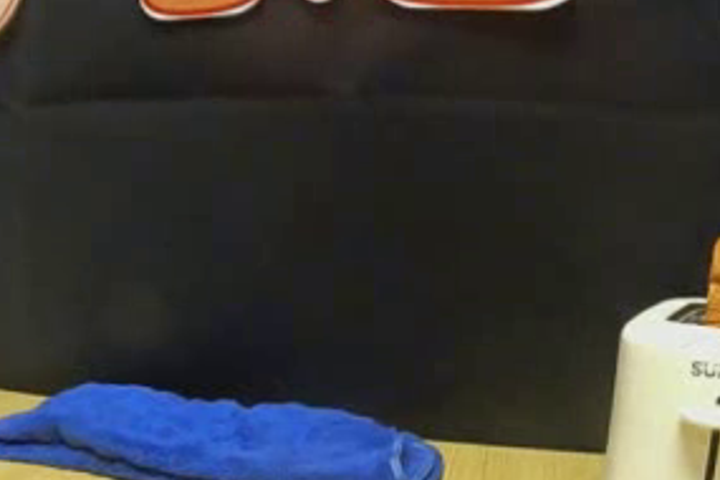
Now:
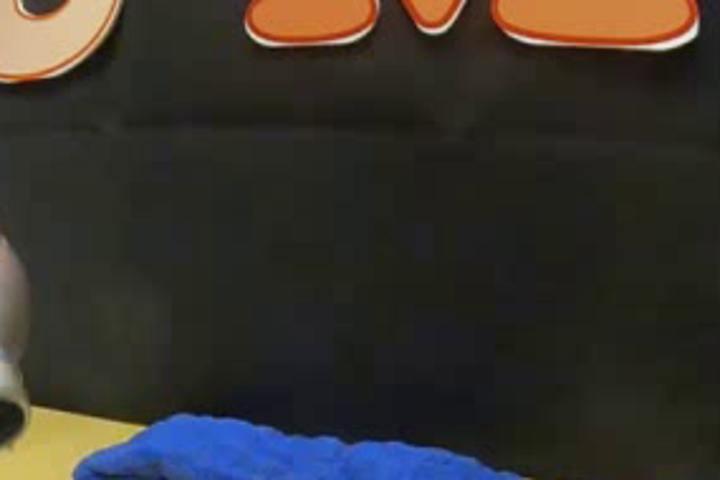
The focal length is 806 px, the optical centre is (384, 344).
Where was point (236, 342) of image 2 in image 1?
[135, 311]
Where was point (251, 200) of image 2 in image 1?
[146, 171]
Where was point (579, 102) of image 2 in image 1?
[463, 64]
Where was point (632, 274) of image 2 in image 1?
[516, 231]
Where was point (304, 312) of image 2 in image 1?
[199, 278]
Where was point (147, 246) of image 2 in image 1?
[50, 219]
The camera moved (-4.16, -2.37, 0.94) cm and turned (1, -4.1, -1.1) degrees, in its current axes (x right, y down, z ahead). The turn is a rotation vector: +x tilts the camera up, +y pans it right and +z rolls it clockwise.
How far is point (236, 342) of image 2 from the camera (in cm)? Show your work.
In image 1: (135, 311)
Lens distortion: too large to triangulate
Depth by eye: about 72.2 cm
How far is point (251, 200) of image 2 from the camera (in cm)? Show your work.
In image 1: (146, 171)
Lens distortion: too large to triangulate
Depth by eye: about 68.1 cm
